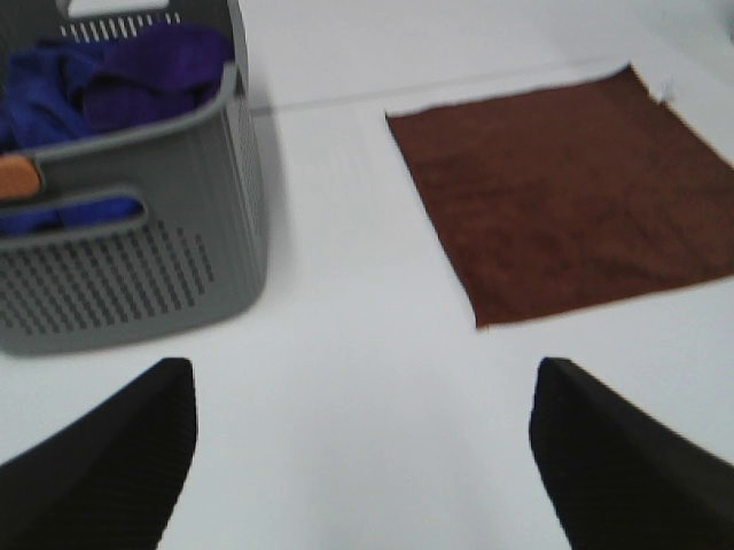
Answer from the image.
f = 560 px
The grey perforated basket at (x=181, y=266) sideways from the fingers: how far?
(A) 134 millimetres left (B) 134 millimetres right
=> (A)
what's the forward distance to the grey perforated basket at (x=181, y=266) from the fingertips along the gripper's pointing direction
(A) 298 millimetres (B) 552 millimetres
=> (A)
